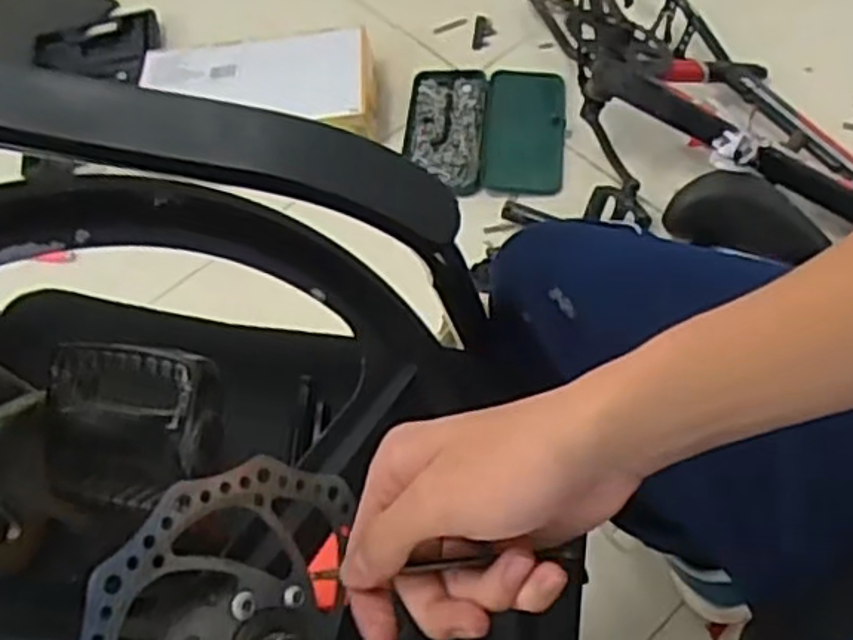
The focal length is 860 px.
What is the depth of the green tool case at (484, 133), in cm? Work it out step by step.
Edges: (404, 131), (567, 131)
Actual span ~ 25.4 cm
Span in pixels = 567 - 404 = 163 px
Depth = focal length * actual span / span in pixels = 860 * 25.4 / 163 = 134.0 cm
